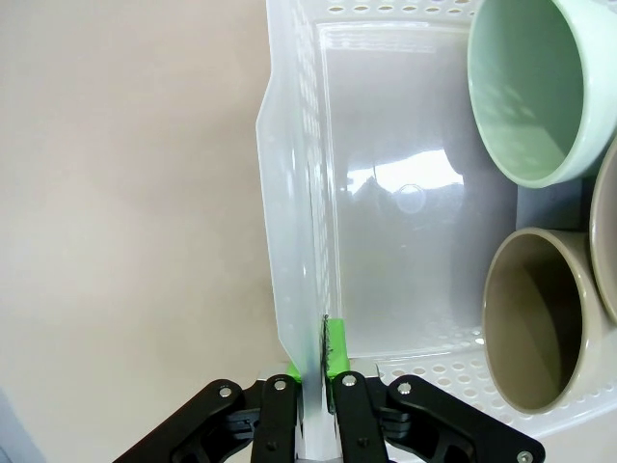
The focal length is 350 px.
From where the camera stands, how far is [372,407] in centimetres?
9.0

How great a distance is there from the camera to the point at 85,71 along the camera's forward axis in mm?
177

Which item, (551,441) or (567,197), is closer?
(567,197)

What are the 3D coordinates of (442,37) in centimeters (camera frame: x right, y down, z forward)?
(7.0, -10.4, 15.2)

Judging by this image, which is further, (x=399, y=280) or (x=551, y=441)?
(x=551, y=441)

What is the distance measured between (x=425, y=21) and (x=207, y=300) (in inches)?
7.92

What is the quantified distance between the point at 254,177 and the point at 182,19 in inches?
4.09

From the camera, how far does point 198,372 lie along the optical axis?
8.68 inches

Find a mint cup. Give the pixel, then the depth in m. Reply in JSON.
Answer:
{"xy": [534, 88], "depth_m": 0.129}

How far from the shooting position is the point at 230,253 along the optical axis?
19.6cm

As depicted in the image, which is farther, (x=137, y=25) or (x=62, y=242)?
(x=62, y=242)

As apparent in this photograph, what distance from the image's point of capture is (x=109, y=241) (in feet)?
0.668

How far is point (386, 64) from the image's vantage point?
0.158m

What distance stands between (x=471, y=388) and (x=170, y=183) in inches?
8.22

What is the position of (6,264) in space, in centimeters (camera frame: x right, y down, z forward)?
(-26.3, 2.5, 22.2)

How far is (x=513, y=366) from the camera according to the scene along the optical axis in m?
0.147

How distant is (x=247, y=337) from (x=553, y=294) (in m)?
0.181

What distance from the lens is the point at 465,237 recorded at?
0.565ft
